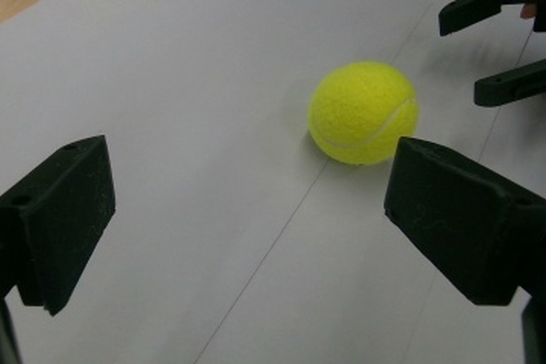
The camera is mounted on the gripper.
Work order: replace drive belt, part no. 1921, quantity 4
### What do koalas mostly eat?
Koalas mostly eat eucalyptus leaves.

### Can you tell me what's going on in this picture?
A bright yellow tennis ball sits on a pale surface with thin dark lines, with dark gripper fingers on both sides and more dark prongs at the upper right.

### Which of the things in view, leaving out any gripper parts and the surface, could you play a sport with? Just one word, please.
Ball

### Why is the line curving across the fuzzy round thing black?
It's white, not black.

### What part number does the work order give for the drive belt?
Part no. 1921

### How far should the jaws open to grab the ball near (363, 112)? [centimetres] Roughly is fine. Answer in a sentence.
My estimate is 6 cm.

